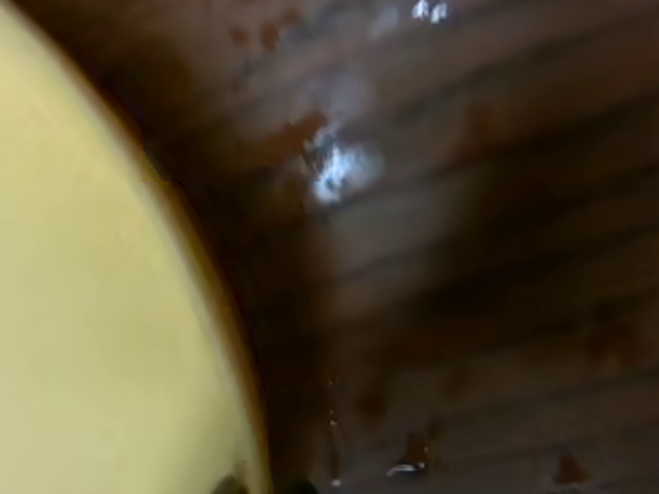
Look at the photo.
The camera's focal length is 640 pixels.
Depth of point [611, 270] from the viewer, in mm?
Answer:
About 108 mm from the camera.
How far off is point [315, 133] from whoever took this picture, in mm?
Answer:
Maybe 111 mm.
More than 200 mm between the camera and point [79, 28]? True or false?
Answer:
false
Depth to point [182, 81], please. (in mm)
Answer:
About 112 mm from the camera.
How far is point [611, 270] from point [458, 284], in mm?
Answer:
Approximately 24 mm.
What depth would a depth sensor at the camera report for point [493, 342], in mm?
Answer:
Depth: 113 mm.
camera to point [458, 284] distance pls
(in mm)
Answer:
112 mm.
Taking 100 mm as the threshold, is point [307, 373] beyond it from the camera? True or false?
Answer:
true
